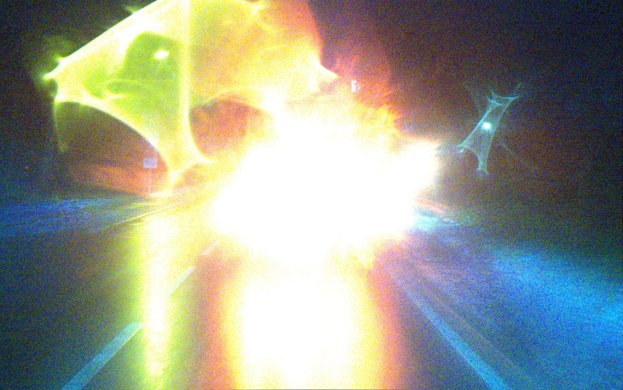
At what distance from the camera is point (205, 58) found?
49536 mm

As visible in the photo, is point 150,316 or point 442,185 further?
point 442,185

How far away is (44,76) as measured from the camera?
142 ft

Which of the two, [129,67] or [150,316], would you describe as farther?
[129,67]

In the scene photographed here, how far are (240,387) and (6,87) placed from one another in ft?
132

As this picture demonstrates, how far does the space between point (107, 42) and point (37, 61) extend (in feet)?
11.3

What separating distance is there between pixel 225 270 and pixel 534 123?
28.2 metres

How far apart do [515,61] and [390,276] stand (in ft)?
80.4

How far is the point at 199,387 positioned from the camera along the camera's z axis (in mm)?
8049

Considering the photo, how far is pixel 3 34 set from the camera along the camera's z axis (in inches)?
1665

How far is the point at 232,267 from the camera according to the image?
1732 cm

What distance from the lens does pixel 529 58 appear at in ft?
132

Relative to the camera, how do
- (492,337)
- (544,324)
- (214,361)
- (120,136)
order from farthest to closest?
(120,136) → (544,324) → (492,337) → (214,361)

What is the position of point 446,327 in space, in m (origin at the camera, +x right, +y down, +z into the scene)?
(1.36, 1.35, 11.07)

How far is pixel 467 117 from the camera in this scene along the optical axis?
152 feet

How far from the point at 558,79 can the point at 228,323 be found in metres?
29.6

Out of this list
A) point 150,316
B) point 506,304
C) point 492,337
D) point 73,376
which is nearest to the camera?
point 73,376

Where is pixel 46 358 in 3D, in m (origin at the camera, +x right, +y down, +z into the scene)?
(-2.07, 1.31, 8.75)

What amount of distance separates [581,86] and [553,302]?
29167 millimetres

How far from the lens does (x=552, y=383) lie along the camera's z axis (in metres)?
7.85

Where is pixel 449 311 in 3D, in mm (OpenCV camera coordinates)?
(1538, 1314, 12231)

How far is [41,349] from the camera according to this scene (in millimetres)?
9414

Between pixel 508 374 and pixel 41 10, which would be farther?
pixel 41 10
